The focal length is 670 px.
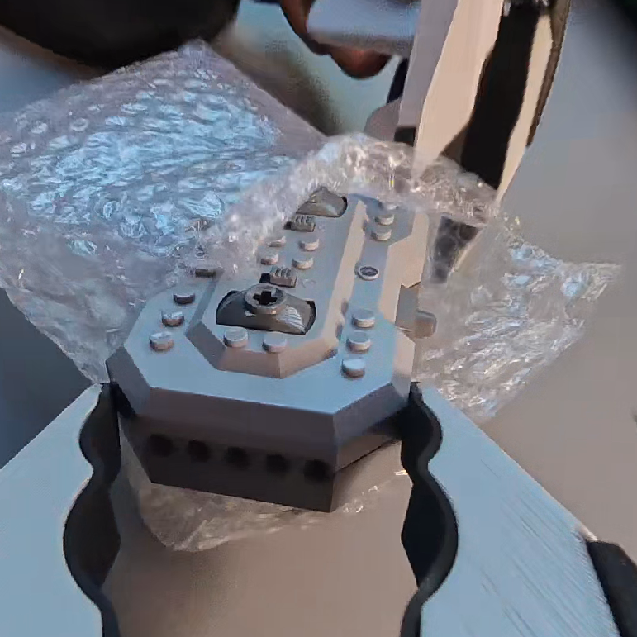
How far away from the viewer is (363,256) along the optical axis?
0.526 feet

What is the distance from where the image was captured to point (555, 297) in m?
0.187

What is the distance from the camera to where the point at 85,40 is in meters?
0.265

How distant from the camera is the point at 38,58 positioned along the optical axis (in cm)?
26.2

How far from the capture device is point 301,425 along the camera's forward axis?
12.4 centimetres

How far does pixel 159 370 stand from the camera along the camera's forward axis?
128mm

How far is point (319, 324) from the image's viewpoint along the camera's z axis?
135mm
